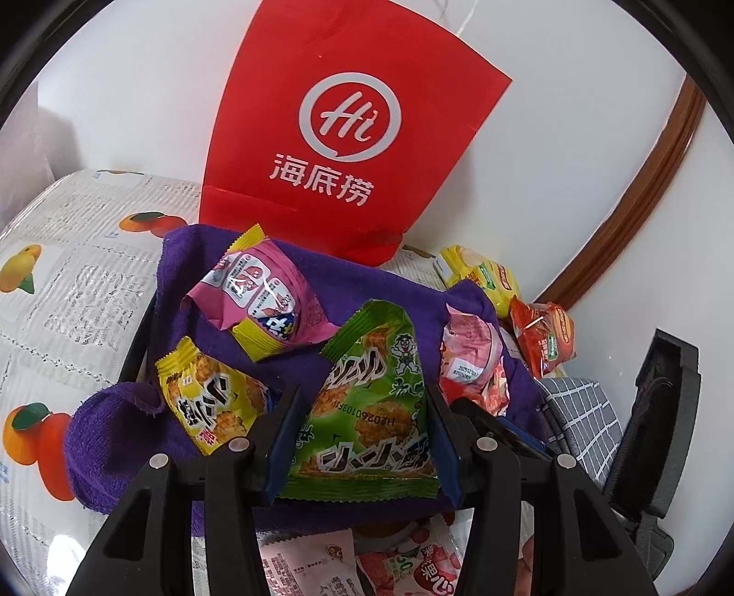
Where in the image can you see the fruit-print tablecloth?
(60,284)

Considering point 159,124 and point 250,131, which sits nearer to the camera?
point 250,131

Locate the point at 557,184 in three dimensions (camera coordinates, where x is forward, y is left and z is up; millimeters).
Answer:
(368, -344, 237)

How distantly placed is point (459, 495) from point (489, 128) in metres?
0.422

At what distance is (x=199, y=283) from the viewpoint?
0.433 feet

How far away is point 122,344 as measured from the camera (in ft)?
0.452

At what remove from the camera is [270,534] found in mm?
106

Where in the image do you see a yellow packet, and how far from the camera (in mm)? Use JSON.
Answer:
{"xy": [211, 404], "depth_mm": 101}

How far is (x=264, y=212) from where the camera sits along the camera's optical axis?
9.88 inches

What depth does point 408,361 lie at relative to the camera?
0.100 meters

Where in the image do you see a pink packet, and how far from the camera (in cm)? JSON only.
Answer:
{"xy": [467, 358], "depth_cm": 24.1}

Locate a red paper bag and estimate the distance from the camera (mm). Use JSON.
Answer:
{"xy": [348, 133], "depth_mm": 200}

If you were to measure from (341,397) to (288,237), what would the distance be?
0.223 meters

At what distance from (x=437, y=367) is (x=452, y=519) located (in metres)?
0.140

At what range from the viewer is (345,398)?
0.309 feet

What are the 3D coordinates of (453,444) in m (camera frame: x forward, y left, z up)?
(0.075, -0.027, -0.037)

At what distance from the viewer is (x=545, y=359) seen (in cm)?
33.3

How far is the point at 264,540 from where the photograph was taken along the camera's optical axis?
0.103m

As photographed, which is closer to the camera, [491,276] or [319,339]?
[319,339]

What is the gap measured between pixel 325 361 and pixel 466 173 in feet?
1.112

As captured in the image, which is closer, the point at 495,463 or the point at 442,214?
the point at 495,463

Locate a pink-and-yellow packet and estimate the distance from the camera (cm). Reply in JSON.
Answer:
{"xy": [261, 298], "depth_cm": 15.0}

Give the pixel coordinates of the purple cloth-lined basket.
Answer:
(109, 426)
